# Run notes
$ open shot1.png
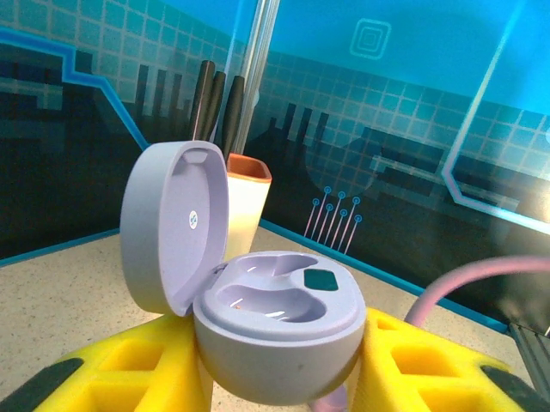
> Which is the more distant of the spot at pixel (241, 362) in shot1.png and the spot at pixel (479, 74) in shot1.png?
The spot at pixel (479, 74) in shot1.png.
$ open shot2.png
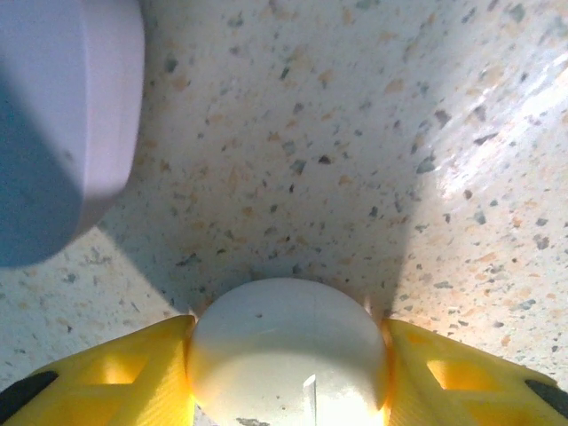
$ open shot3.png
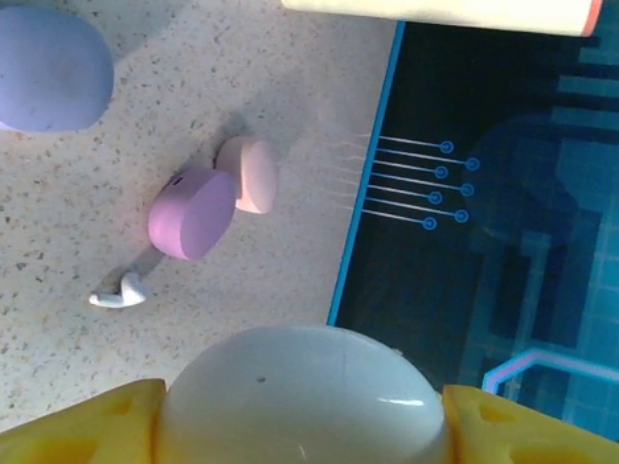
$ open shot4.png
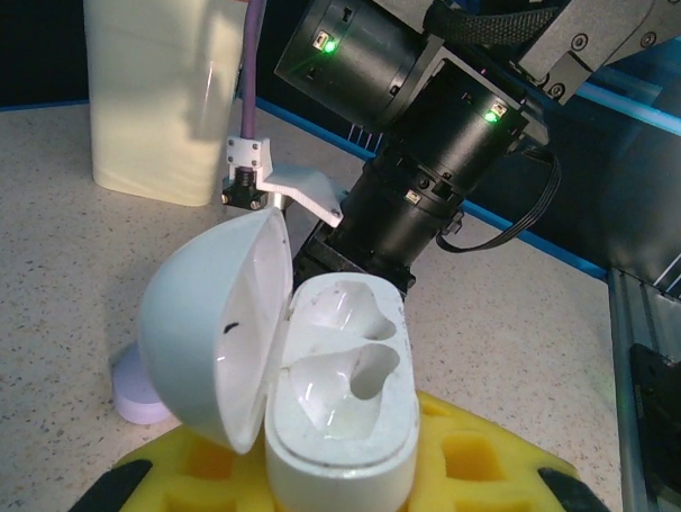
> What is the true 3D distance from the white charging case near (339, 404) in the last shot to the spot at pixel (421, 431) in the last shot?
1.6 centimeters.
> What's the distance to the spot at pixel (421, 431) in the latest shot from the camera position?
6.8 centimeters.
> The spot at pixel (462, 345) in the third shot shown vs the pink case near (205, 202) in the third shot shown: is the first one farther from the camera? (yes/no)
Yes.
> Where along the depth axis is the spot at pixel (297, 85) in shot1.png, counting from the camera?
80.2 centimeters.
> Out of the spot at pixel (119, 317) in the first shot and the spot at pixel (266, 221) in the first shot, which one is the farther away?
The spot at pixel (266, 221) in the first shot.
